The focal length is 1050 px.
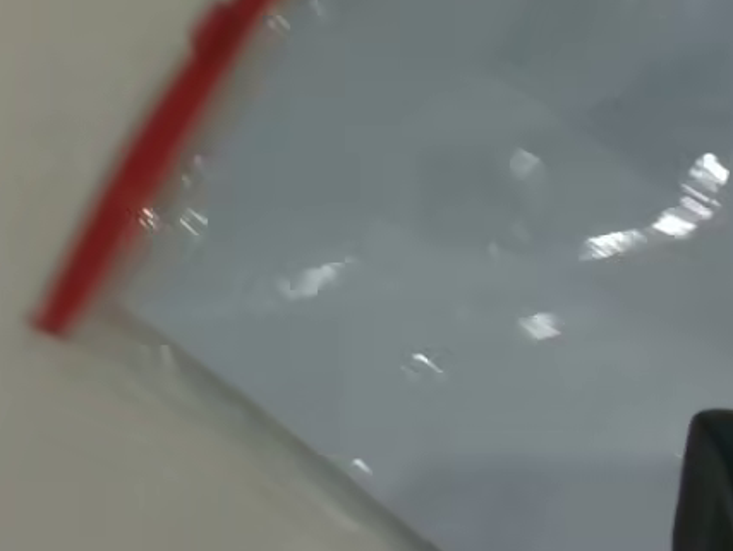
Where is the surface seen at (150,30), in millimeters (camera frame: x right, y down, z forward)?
(-60, -68, 289)

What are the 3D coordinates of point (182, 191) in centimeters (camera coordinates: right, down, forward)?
(-4.9, -2.2, 27.7)

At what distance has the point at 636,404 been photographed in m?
0.245

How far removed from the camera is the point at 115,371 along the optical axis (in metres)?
0.271

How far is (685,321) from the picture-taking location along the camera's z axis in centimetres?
24.7

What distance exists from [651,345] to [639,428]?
1.9cm

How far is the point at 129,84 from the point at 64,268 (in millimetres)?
53

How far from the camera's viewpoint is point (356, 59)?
0.908 ft

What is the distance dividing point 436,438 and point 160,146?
107 millimetres

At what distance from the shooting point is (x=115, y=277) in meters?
0.276

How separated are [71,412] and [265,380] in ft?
0.168

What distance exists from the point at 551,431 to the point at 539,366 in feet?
0.050

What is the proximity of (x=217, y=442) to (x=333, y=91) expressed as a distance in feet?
0.313

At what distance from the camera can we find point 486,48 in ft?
0.888

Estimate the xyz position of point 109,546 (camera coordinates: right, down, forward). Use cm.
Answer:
(-6.3, 6.7, 26.1)

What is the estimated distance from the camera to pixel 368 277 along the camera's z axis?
26.3 cm

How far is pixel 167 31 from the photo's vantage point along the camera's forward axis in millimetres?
288

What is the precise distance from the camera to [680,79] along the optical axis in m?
0.259
